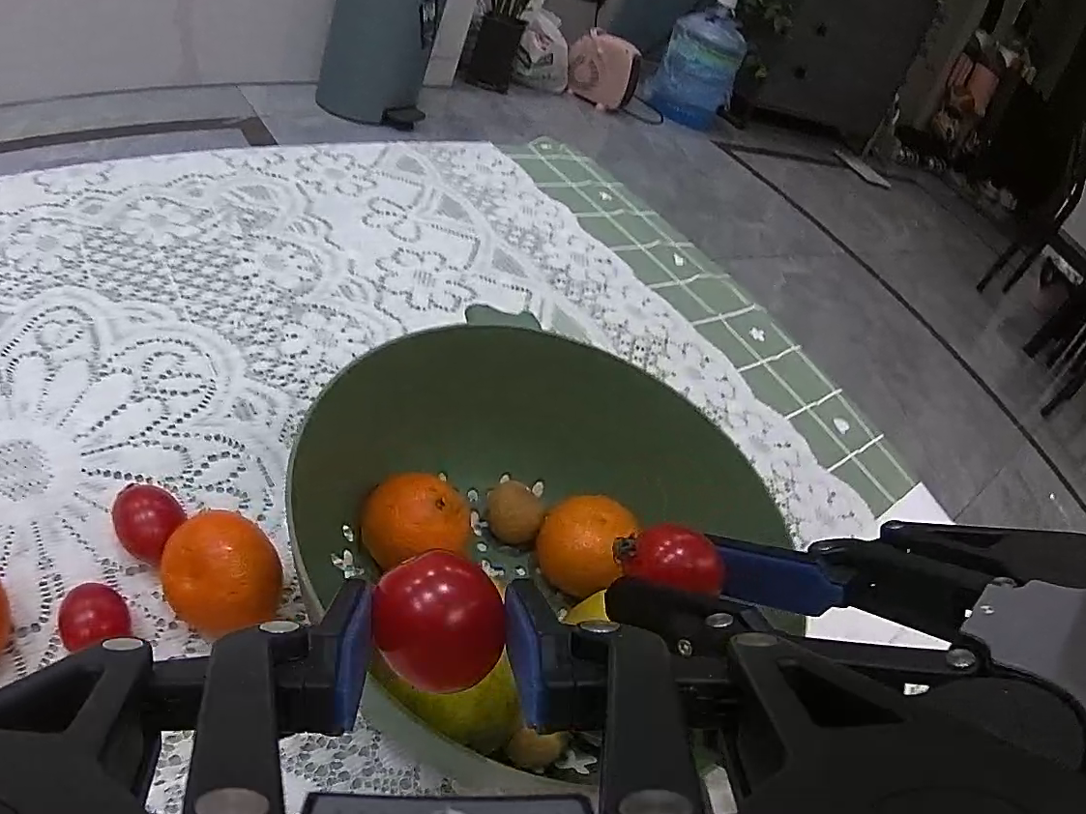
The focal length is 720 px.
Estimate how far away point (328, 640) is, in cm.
11.5
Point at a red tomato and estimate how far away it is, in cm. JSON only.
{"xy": [437, 620], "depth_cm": 14.3}
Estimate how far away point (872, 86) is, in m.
2.696
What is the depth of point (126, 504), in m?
0.269
